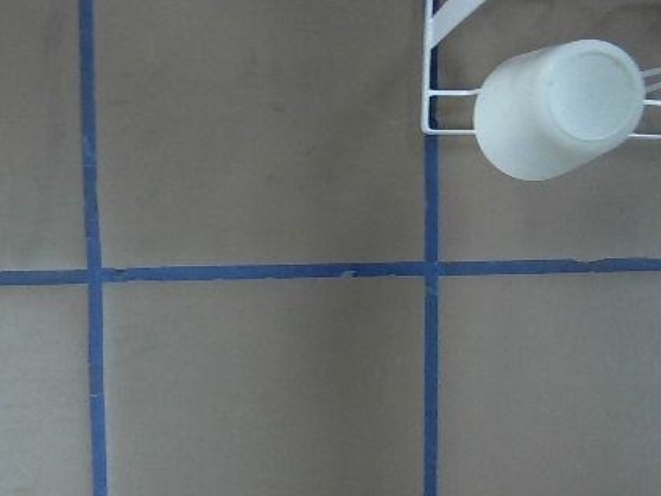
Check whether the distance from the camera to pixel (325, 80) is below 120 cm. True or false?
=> true
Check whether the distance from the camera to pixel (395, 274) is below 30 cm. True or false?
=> false
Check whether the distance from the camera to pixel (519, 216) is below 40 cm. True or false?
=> false
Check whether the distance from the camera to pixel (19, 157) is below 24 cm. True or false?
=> false
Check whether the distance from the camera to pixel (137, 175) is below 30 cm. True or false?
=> false
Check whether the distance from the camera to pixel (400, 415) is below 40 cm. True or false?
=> false
